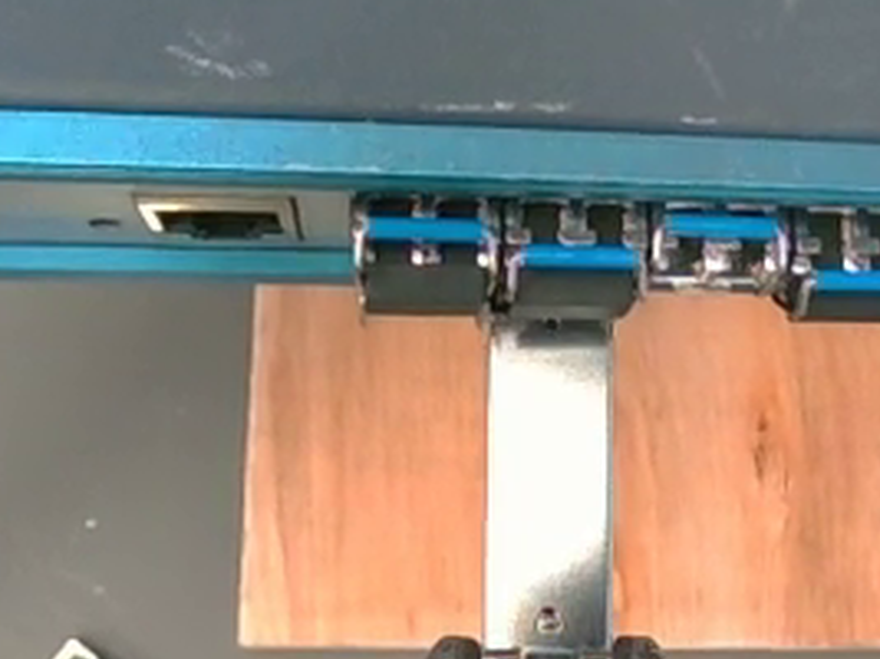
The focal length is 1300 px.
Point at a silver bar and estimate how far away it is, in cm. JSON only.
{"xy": [552, 482], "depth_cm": 13.6}
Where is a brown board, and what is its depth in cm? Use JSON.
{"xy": [753, 466], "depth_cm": 41.7}
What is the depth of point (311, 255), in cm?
14.5
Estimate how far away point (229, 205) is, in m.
0.12
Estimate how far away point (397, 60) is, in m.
0.12
